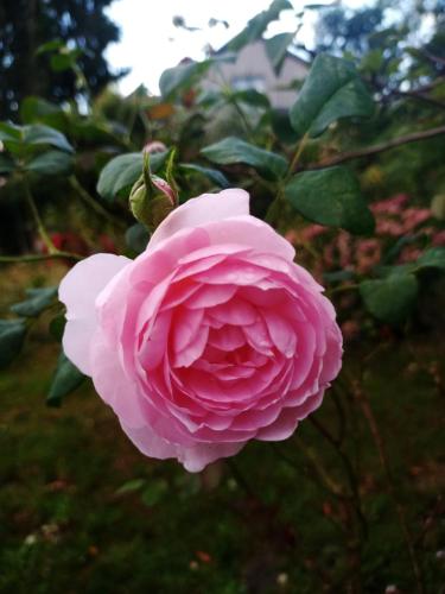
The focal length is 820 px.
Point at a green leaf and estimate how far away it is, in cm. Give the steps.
Location: (331, 200)
Edges: (291, 179), (373, 220)
Span in the image = sqrt((373 - 291)**2 + (220 - 179)**2) = 92 px
True span ~ 3.7 cm
Depth = focal length * true span / span in the image = 820 * 3.7 / 92 = 33.0 cm
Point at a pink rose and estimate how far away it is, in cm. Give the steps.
Location: (204, 333)
Edges: (62, 299), (339, 361)
Span in the image = sqrt((339 - 62)**2 + (361 - 299)**2) = 284 px
True span ~ 9.6 cm
Depth = focal length * true span / span in the image = 820 * 9.6 / 284 = 27.7 cm
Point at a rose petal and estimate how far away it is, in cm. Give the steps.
Location: (84, 303)
Edges: (71, 360), (97, 254)
Span in the image = sqrt((97 - 71)**2 + (360 - 254)**2) = 109 px
True span ~ 3.7 cm
Depth = focal length * true span / span in the image = 820 * 3.7 / 109 = 27.8 cm
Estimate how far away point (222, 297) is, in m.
0.27
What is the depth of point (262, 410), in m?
0.28
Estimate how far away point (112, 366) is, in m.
0.28
